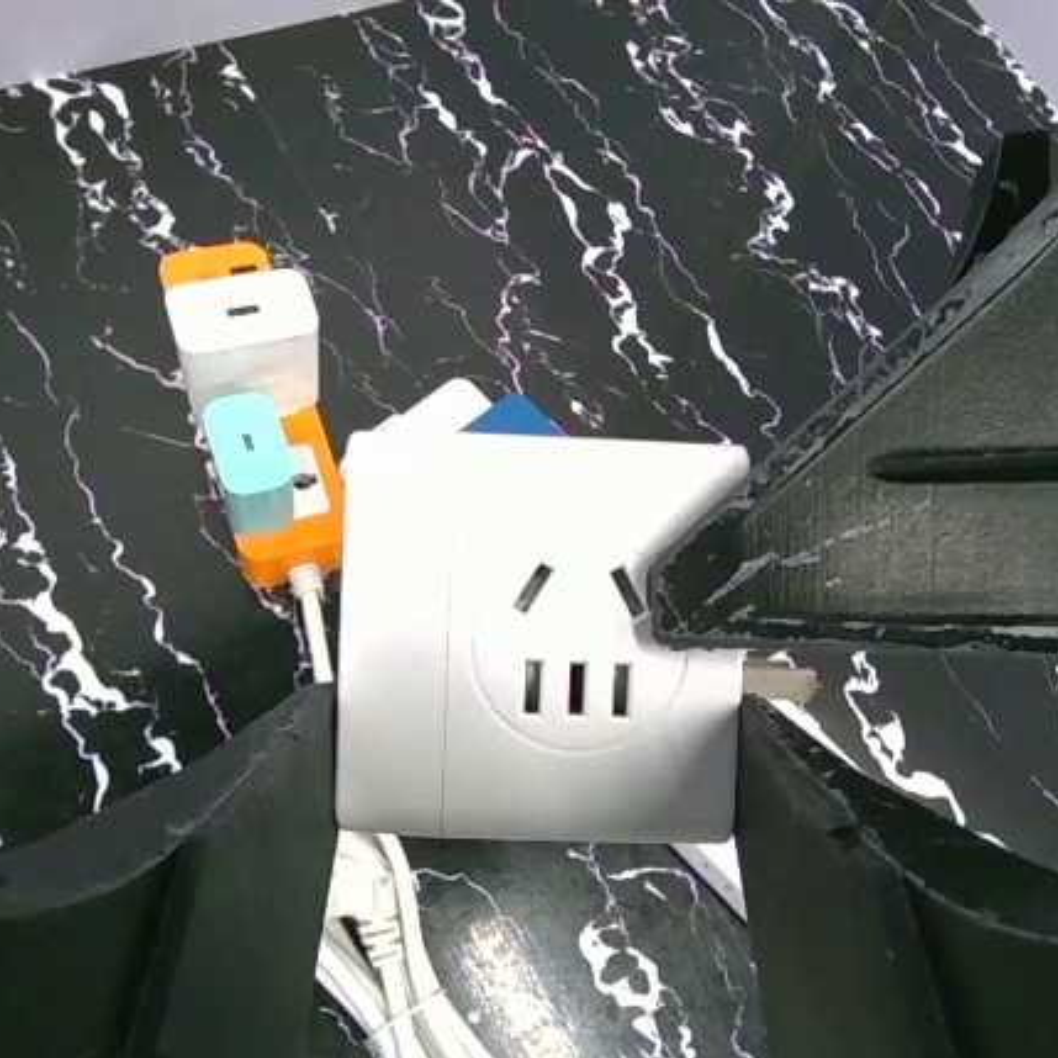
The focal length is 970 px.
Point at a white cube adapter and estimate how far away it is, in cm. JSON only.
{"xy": [514, 704], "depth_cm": 13.6}
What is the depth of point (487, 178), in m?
0.531
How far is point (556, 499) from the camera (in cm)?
13.6
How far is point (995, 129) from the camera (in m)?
0.637
